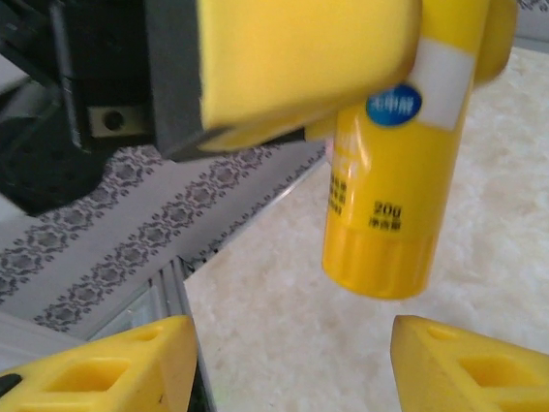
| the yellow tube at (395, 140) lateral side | right |
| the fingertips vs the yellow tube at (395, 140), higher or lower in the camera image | lower |
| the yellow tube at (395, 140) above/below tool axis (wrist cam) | up by 51 millimeters |
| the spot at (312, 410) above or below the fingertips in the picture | below |
